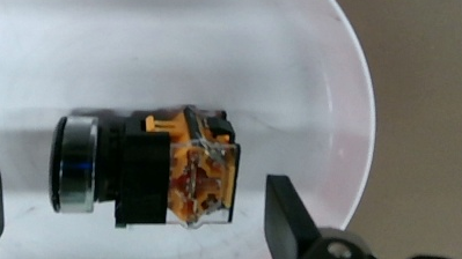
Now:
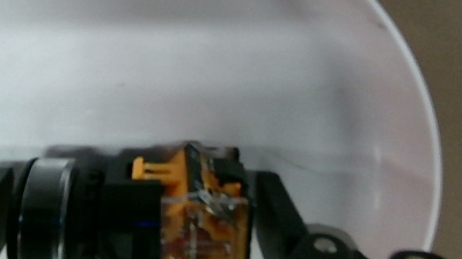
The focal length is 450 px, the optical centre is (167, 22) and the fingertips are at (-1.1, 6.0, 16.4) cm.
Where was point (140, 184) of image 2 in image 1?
[152, 135]
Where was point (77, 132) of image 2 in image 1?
[96, 97]
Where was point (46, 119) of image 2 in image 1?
[72, 85]
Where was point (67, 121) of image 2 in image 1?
[89, 88]
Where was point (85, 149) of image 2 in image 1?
[103, 111]
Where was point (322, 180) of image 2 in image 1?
[287, 138]
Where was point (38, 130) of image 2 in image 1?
[65, 94]
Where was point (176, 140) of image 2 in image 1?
[176, 104]
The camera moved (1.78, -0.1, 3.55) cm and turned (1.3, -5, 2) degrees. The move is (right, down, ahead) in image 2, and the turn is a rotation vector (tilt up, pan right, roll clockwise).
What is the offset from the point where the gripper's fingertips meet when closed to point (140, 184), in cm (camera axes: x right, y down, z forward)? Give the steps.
In image 1: (152, 135)
Lens distortion: small
Corrected for the turn = (152, 135) rotated by (-1.3, 5, -2) degrees = (195, 146)
Disparity in x = 195 − 140 = 55 px
Pixels from centre = 195 − 167 = 28 px
Depth = (focal length × move right − pixels from centre × move ahead) / disparity = (450 × 1.78 − 28 × 3.55) / 55 = (801 − 99.4) / 55 = 701.6 / 55 = 12.8 cm
Right of the camera = (x − centre x) × depth / focal length = (140 − 167) × 12.8 / 450 = -0.8 cm
Down from the camera = (y − centre y) × depth / focal length = (184 − 22) × 12.8 / 450 = 4.6 cm
From the fingertips = (right, down, depth) − fingertips = (-0.8, 4.6, 12.8) − (-1.1, 6.0, 16.4) = (0.3, -1.4, -3.6) cm
Is that point where the fingertips would close? maybe
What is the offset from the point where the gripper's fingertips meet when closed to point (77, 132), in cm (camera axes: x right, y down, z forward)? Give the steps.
In image 1: (96, 97)
Lens distortion: small
Corrected for the turn = (96, 97) rotated by (-1.3, 5, -2) degrees = (138, 109)
Disparity in x = 138 − 77 = 61 px
Pixels from centre = 138 − 167 = -29 px
Depth = (focal length × move right − pixels from centre × move ahead) / disparity = (450 × 1.78 − (-29) × 3.55) / 61 = (801 − (-102.95)) / 61 = 903.95 / 61 = 14.8 cm
Right of the camera = (x − centre x) × depth / focal length = (77 − 167) × 14.8 / 450 = -3.0 cm
Down from the camera = (y − centre y) × depth / focal length = (132 − 22) × 14.8 / 450 = 3.6 cm
From the fingertips = (right, down, depth) − fingertips = (-3.0, 3.6, 14.8) − (-1.1, 6.0, 16.4) = (-1.9, -2.4, -1.6) cm
Is that point where the fingertips would close? no
